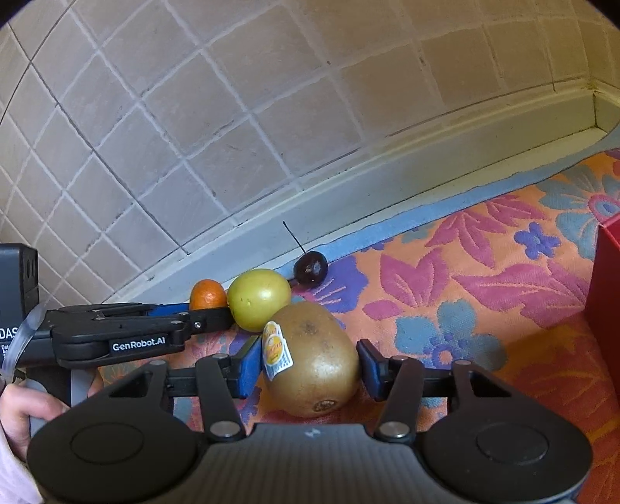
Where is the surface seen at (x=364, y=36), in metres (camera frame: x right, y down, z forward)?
(0.041, -0.187, 0.167)

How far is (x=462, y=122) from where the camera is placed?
0.686 ft

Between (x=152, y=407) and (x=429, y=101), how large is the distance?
27.4 cm

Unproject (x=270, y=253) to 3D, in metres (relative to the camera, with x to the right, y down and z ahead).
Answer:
(-0.042, -0.022, 0.293)

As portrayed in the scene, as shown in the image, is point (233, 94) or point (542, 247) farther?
point (233, 94)

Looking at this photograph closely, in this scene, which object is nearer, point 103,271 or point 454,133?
point 454,133

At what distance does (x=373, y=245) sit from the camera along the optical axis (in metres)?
0.219

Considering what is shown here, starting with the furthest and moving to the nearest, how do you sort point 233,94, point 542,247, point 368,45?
point 233,94 > point 368,45 > point 542,247

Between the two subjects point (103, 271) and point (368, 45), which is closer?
point (368, 45)

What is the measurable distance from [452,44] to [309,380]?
0.270 metres

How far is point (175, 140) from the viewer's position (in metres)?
0.220

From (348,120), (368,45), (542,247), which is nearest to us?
(542,247)

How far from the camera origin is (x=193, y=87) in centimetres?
18.9

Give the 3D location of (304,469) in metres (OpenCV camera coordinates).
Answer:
(-0.001, 0.036, 0.045)

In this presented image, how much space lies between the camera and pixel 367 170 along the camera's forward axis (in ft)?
0.778

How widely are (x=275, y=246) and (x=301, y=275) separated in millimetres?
79

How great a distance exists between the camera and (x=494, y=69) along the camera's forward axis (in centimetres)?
17.3

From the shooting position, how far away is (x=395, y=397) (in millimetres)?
70

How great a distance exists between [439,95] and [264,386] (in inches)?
10.75

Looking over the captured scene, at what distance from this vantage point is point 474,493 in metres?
0.034

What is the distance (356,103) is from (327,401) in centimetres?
21.9

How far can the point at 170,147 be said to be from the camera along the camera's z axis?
0.737 ft

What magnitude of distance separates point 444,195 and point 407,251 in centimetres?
8.0
